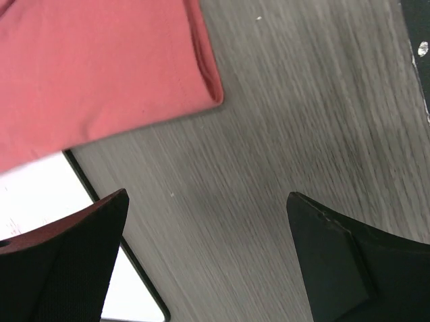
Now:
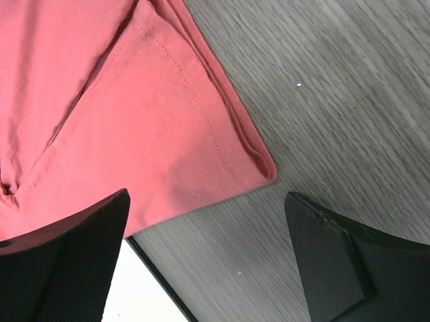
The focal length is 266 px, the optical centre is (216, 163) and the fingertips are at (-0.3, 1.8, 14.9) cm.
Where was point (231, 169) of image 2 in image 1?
[183, 86]
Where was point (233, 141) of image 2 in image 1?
[189, 59]
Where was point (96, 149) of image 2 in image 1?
[45, 48]
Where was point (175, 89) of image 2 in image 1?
out of view
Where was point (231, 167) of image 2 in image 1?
[183, 84]
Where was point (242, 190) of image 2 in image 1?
[189, 109]
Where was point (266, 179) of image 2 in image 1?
[213, 102]
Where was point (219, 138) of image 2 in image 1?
[177, 55]
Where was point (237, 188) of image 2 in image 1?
[186, 107]
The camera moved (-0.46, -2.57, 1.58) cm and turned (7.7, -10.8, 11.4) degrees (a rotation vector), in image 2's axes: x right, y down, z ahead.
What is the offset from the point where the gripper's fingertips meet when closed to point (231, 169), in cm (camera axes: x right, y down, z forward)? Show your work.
In image 1: (183, 86)
Lens distortion: small
Without the rotation = (183, 86) rotated by (-7.7, 10.8, -11.4) degrees = (223, 127)
Disparity in y = 127 − 169 = -42 px
Pixels from centre = 127 − 163 = -36 px
Depth = (focal length × move down − pixels from centre × move ahead) / disparity = (266 × (-2.57) − (-36) × 1.58) / (-42) = (-683.62 − (-56.88)) / (-42) = -626.74 / (-42) = 14.9 cm
Right of the camera = (x − centre x) × depth / focal length = (231 − 216) × 14.9 / 266 = 0.8 cm
Down from the camera = (y − centre y) × depth / focal length = (169 − 163) × 14.9 / 266 = 0.3 cm
From the fingertips = (right, down, depth) − fingertips = (0.8, 0.3, 14.9) − (-0.3, 1.8, 14.9) = (1.1, -1.5, 0.0) cm
If I closed now, would that point be between the fingertips? maybe
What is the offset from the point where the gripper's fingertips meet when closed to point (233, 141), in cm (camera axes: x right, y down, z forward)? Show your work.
In image 1: (189, 59)
Lens distortion: small
Without the rotation = (189, 59) rotated by (-7.7, 10.8, -11.4) degrees = (223, 101)
Disparity in y = 101 − 141 = -40 px
Pixels from centre = 101 − 163 = -62 px
Depth = (focal length × move down − pixels from centre × move ahead) / disparity = (266 × (-2.57) − (-62) × 1.58) / (-40) = (-683.62 − (-97.96)) / (-40) = -585.66 / (-40) = 14.6 cm
Right of the camera = (x − centre x) × depth / focal length = (233 − 216) × 14.6 / 266 = 0.9 cm
Down from the camera = (y − centre y) × depth / focal length = (141 − 163) × 14.6 / 266 = -1.2 cm
From the fingertips = (right, down, depth) − fingertips = (0.9, -1.2, 14.6) − (-0.3, 1.8, 14.9) = (1.2, -3.0, -0.3) cm
If I closed now, would that point be between the fingertips? no
